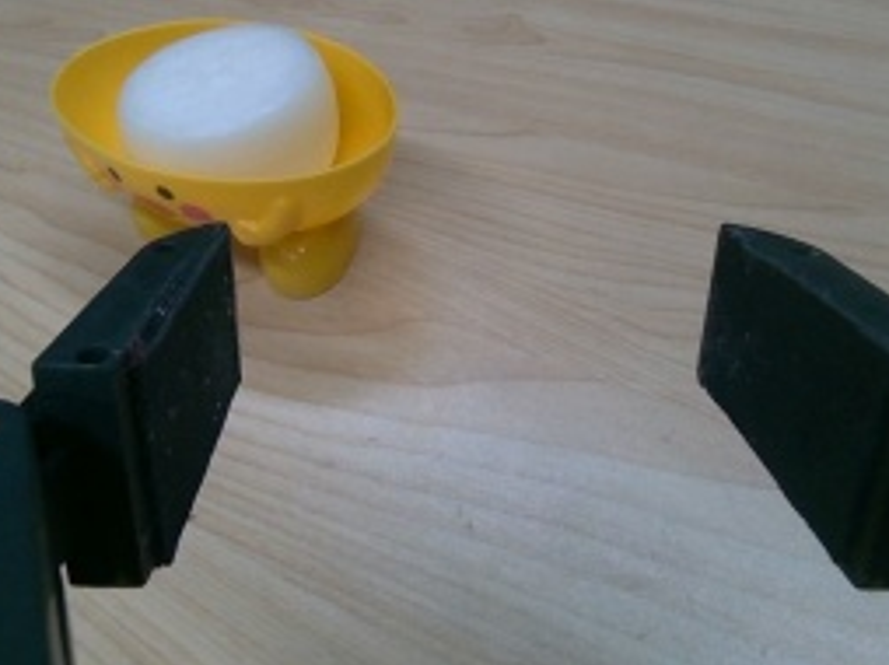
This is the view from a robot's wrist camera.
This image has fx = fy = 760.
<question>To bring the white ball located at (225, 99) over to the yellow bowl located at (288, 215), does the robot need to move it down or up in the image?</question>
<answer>down</answer>
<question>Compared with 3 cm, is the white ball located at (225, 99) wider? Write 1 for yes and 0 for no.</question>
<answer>1</answer>
